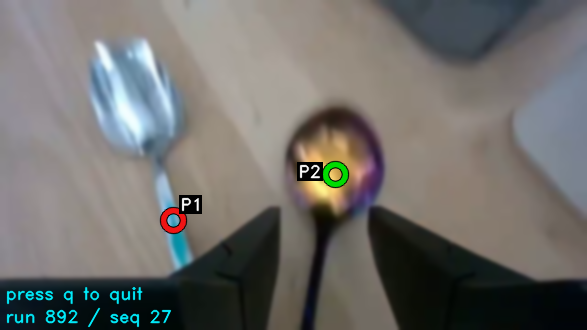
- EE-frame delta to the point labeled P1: left 6.0 centimetres, down 0.7 centimetres, forward 0.8 centimetres
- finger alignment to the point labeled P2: right 0.6 centimetres, up 1.0 centimetres
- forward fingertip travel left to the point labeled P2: 1.6 centimetres
